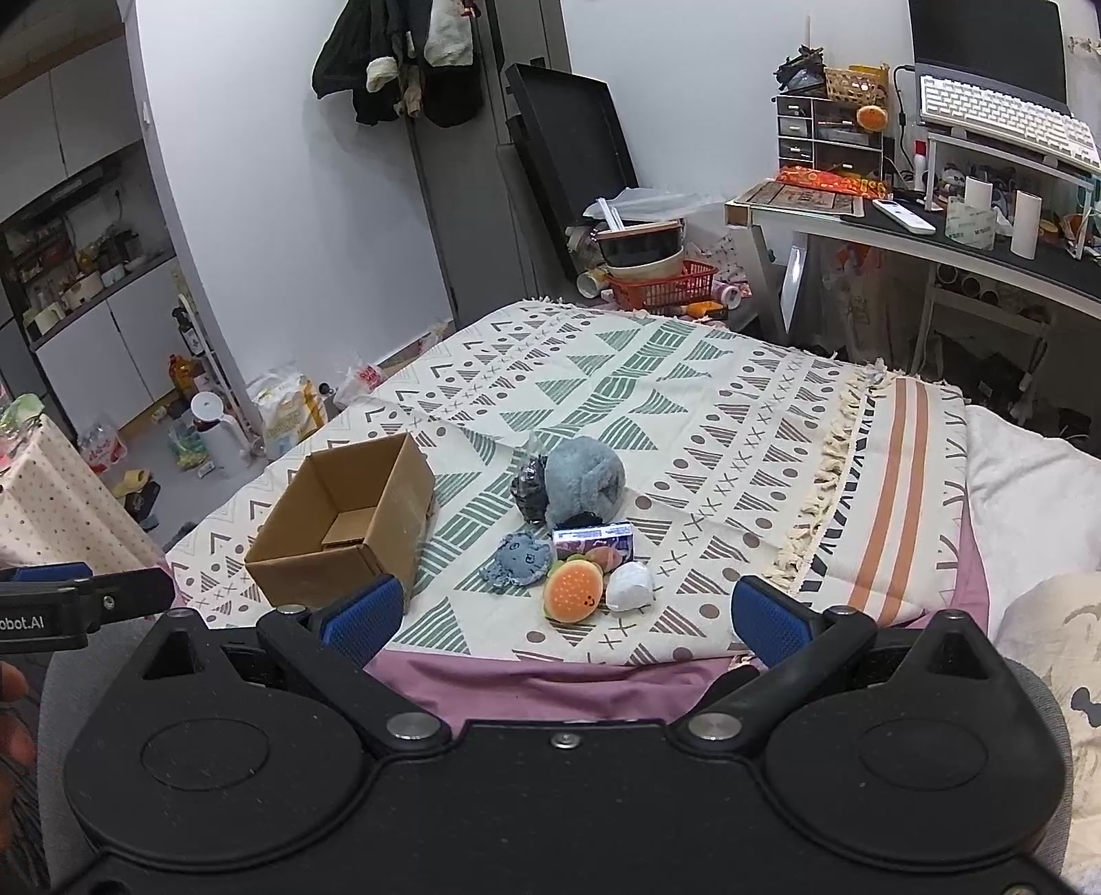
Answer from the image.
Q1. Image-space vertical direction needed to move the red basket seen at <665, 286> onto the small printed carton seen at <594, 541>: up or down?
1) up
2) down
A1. 2) down

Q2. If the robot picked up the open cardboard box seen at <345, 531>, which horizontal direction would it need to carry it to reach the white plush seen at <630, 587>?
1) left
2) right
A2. 2) right

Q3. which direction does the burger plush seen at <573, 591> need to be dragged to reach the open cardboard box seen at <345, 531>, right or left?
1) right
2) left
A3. 2) left

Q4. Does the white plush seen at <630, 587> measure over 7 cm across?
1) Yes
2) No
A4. 2) No

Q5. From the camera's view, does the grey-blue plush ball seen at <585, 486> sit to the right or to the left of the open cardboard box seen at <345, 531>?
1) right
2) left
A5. 1) right

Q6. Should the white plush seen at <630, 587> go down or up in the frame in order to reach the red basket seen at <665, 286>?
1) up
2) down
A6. 1) up

